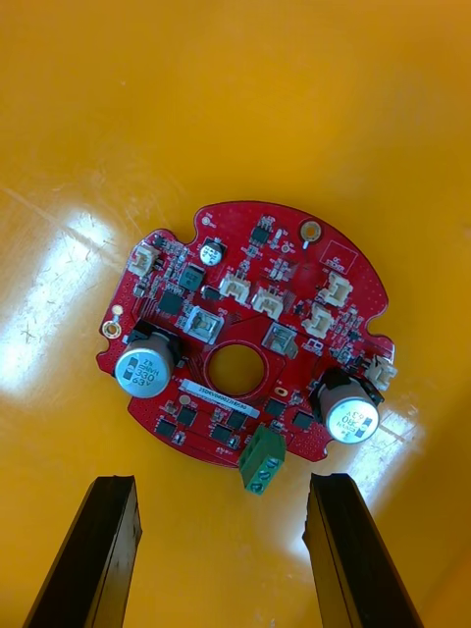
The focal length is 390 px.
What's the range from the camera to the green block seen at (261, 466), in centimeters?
The camera is 12.0cm from the green block seen at (261, 466).
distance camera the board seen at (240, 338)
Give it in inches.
It's 4.9in away.
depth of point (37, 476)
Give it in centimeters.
It's roughly 13.5cm from the lens.
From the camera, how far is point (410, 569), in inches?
The depth is 5.8in.
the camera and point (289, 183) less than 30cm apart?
Yes.
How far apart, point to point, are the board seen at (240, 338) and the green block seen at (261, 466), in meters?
It comes to 0.040m.
